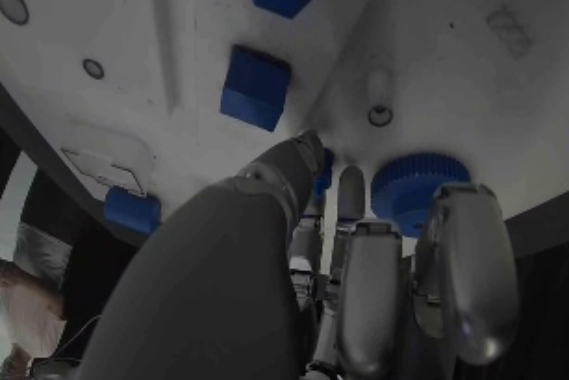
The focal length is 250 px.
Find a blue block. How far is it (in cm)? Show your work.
Pixel: (252, 93)
Edge pixels: (226, 79), (284, 99)
Apparent size = √((284 − 226)² + (99 − 79)²) = 61 px
Real size ≈ 2.0 cm
Depth = focal length × real size / apparent size = 250 × 2.0 / 61 = 8.2 cm
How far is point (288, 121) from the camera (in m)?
0.110
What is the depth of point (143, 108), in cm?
12.3
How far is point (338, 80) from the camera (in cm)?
9.3
